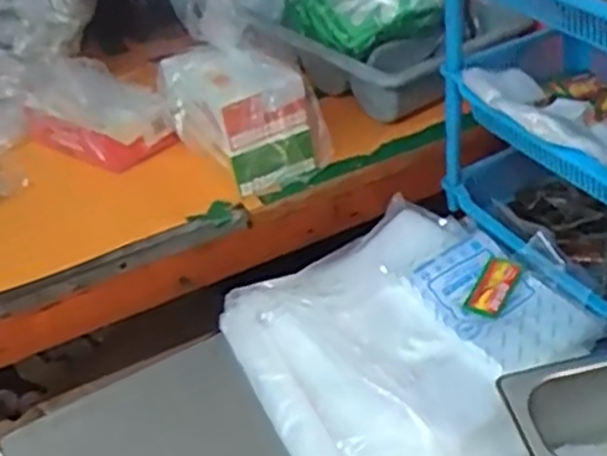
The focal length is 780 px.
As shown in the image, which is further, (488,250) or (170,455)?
(488,250)

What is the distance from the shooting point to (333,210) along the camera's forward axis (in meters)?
1.009

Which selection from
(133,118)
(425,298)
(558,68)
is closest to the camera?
(425,298)

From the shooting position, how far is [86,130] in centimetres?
105.8

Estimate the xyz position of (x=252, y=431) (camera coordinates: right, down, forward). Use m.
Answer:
(-0.043, 0.172, 0.661)

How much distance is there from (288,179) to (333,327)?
0.318 meters

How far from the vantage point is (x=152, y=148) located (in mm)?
1097

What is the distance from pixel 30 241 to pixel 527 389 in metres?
0.695

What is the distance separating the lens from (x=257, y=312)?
76.3 cm

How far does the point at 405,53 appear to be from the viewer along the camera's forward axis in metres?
1.106

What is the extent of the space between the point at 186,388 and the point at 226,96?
38.1cm

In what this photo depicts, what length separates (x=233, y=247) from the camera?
965mm

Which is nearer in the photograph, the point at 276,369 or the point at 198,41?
the point at 276,369

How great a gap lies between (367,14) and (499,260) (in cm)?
51.6

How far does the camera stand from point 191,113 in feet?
3.310

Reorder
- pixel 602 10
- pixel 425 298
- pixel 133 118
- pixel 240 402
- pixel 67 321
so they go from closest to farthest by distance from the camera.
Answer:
pixel 602 10
pixel 240 402
pixel 425 298
pixel 67 321
pixel 133 118

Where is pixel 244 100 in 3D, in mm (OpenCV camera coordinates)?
(-65, -144, 919)

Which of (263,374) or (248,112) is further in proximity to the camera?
(248,112)

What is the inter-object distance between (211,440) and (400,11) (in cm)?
67.6

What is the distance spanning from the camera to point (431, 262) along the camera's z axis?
769 millimetres

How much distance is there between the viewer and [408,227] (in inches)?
32.29

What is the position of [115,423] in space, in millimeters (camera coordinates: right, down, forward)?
(-155, 164, 670)

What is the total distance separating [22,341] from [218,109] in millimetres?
344
